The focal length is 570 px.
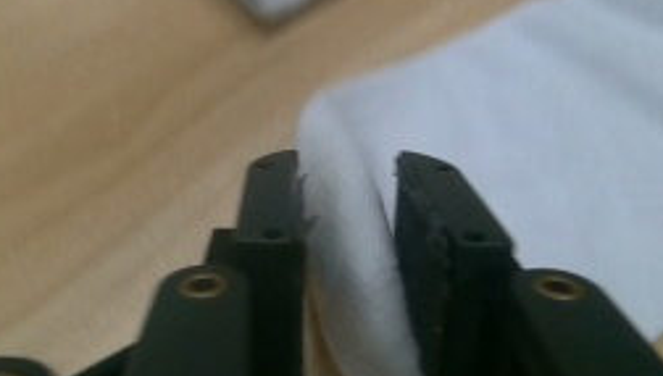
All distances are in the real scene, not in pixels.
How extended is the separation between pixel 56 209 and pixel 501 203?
3.99 inches

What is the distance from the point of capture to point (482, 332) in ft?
0.271

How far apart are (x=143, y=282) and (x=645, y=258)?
11.3 centimetres

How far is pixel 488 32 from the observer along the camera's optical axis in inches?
6.22

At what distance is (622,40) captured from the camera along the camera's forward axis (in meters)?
0.162

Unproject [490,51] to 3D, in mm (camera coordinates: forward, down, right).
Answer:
(155, -36, 42)

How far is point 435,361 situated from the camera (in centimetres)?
8.5

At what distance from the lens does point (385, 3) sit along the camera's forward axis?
0.523 feet

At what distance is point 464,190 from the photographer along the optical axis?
0.095 meters

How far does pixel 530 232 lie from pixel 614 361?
0.241 ft

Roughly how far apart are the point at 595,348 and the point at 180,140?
101 mm

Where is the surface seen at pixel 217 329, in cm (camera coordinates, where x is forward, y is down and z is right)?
(6.6, 1.7, -1.4)

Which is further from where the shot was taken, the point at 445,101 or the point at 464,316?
the point at 445,101

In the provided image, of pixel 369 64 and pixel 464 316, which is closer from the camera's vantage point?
pixel 464 316

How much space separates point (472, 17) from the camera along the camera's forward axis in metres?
0.160

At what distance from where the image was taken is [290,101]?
143 mm

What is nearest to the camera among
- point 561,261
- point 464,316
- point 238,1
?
point 464,316

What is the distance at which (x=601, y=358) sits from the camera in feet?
0.204

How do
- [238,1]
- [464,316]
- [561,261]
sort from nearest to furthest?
[464,316] → [561,261] → [238,1]

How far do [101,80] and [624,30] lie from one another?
141 mm

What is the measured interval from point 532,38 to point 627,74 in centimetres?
2.7

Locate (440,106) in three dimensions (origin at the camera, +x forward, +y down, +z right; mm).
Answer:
(146, -20, 27)

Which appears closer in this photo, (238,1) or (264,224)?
(264,224)
